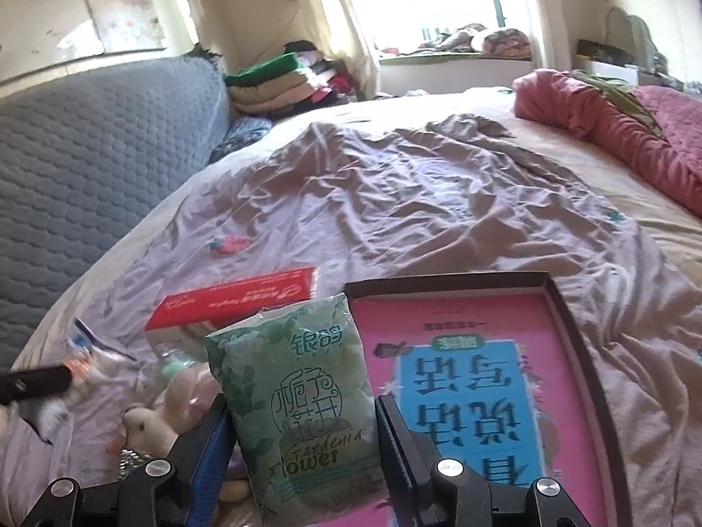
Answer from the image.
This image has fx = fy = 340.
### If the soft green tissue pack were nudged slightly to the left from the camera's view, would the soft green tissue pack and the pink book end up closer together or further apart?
Further apart.

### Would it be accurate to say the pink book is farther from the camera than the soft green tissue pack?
Yes.

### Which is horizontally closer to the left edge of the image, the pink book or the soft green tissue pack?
The soft green tissue pack.

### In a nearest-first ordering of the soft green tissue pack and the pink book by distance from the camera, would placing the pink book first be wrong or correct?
Wrong.

